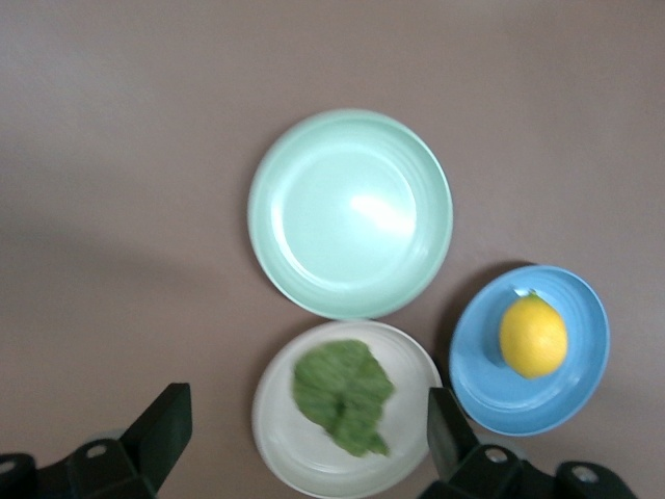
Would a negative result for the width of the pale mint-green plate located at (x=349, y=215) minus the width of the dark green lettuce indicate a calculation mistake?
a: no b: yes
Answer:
b
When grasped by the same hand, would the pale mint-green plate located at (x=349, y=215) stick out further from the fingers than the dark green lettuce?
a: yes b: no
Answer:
a
